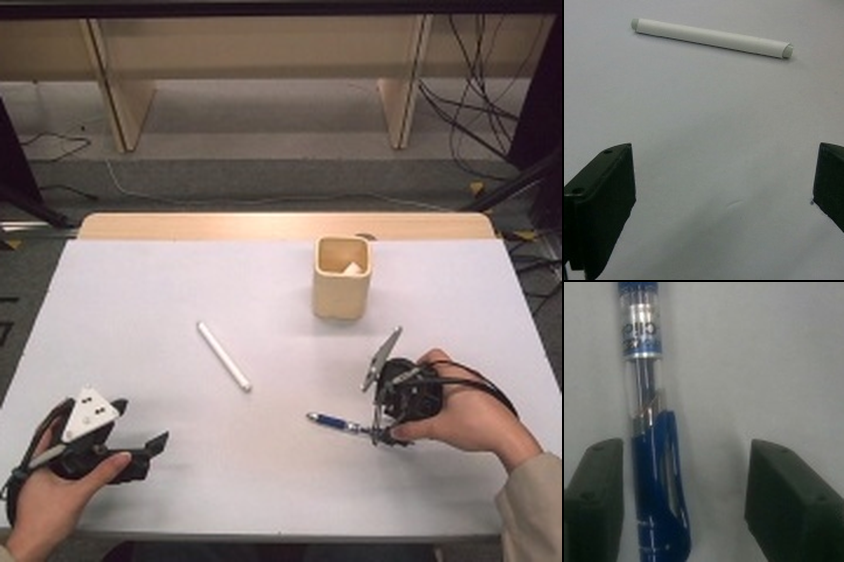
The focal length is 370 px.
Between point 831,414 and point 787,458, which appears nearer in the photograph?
point 787,458

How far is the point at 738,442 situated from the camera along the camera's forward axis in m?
0.122

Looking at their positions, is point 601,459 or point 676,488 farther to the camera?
point 676,488

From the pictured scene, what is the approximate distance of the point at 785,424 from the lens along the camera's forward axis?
0.124 meters

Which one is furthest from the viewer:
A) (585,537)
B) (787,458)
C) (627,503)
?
(627,503)

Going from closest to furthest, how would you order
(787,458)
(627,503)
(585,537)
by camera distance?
(585,537) → (787,458) → (627,503)

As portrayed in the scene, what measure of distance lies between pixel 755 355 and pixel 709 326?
1.7cm

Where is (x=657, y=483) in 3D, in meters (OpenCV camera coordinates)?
(-0.013, 0.017, 0.097)

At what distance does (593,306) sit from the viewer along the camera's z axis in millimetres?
117

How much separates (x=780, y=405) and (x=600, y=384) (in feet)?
0.193

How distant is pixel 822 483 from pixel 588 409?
0.246 ft

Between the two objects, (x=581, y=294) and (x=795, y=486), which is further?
(x=581, y=294)

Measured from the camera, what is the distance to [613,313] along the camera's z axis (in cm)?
11.8

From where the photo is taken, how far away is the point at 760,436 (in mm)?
123

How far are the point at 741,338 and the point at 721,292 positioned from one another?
0.052ft

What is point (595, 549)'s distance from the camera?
0.067 metres

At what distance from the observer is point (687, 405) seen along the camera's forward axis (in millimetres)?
120

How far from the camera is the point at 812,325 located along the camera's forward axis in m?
0.124

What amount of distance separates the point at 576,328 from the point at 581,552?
0.252 feet

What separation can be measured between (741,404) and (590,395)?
49 millimetres

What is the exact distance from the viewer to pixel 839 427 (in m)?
0.125

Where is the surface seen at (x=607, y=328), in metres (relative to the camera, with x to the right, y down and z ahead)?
(-0.032, -0.030, 0.117)

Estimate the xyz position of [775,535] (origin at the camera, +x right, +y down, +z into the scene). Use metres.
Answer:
(0.015, 0.025, 0.082)
